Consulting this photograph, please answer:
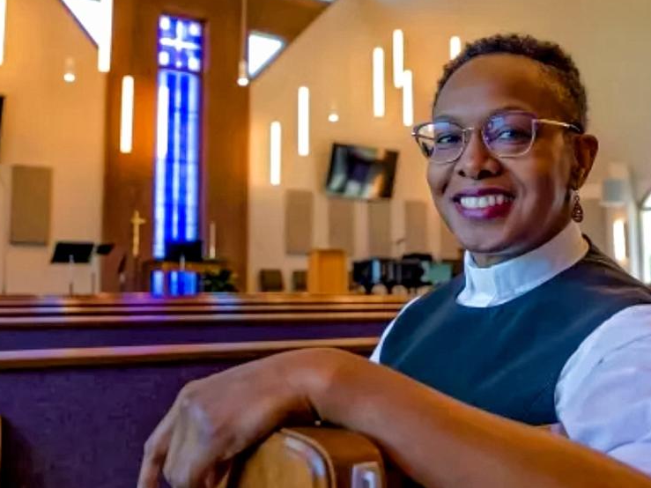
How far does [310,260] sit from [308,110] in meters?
2.53

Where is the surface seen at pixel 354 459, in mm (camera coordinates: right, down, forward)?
(17, 128, 406)

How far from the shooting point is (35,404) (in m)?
1.22

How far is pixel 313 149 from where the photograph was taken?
30.0 ft

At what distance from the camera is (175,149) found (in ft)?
27.1

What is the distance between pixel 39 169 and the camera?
716 centimetres

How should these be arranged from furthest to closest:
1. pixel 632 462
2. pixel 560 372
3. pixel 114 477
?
pixel 114 477, pixel 560 372, pixel 632 462

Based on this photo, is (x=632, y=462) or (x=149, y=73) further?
(x=149, y=73)

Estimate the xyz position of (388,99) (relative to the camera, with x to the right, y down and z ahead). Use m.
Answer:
(0.91, -2.09, 9.88)

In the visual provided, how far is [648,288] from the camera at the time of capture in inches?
30.9

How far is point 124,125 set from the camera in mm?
6162

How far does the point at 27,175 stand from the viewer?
280 inches

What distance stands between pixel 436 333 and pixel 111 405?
71 cm

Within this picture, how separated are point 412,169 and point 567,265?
30.7 ft

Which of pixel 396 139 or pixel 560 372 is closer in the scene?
pixel 560 372

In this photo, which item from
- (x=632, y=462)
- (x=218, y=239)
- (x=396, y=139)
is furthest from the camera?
(x=396, y=139)

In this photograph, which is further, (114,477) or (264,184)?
(264,184)

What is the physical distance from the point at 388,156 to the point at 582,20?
9.90 feet

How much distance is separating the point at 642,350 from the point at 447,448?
9.3 inches

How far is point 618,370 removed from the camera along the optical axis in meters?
0.57

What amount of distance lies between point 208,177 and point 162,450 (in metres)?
7.92

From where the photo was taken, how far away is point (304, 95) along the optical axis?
24.3 ft

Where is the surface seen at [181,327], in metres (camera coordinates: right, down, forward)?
(-0.48, 0.27, 2.22)
